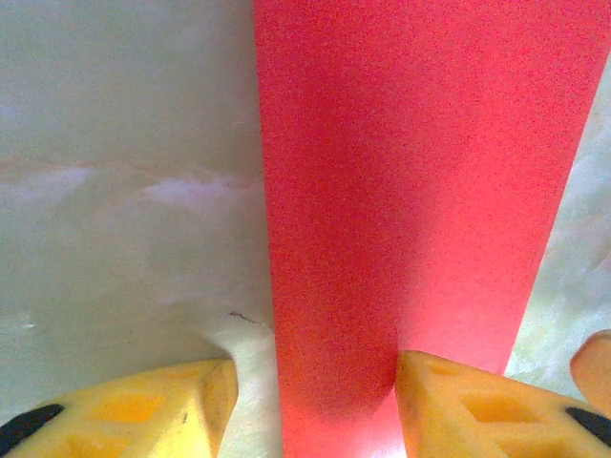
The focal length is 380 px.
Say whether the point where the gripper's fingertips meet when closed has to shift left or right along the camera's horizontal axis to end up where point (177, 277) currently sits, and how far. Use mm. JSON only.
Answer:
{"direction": "left", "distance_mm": 27}

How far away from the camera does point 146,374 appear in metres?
0.076

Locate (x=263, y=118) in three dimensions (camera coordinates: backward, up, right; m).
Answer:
(-0.068, 0.020, -0.008)

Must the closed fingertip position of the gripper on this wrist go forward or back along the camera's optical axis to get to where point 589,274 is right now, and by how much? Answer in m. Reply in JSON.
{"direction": "forward", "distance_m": 0.041}

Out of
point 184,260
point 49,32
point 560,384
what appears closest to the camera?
point 49,32

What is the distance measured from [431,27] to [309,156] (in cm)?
3.4

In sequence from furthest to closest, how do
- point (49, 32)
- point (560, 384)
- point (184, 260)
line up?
point (560, 384), point (184, 260), point (49, 32)

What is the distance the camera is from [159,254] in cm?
7.2

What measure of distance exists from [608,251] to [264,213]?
5.18 inches

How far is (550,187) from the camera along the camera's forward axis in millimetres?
105

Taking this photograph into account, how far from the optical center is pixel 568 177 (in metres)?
0.108

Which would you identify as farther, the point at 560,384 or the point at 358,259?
the point at 560,384

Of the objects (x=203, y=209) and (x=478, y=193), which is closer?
(x=203, y=209)

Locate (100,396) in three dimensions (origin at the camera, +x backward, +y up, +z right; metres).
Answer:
(-0.068, -0.031, -0.038)

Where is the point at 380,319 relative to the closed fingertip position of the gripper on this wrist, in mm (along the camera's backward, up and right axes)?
(-3, 6, 19)

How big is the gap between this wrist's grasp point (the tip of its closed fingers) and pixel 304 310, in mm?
13

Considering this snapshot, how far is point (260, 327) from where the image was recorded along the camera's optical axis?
0.088m

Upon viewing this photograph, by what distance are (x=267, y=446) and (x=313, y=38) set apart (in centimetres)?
10.6

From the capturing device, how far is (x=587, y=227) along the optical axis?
0.122 meters

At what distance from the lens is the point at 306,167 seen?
2.88 inches

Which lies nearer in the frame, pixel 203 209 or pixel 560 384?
pixel 203 209

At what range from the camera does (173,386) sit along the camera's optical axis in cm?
7.1

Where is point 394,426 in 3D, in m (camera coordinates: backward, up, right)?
(-0.124, -0.066, 0.030)

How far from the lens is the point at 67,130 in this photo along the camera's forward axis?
0.189ft

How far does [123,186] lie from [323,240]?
4.0cm

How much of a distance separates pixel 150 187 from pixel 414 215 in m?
0.057
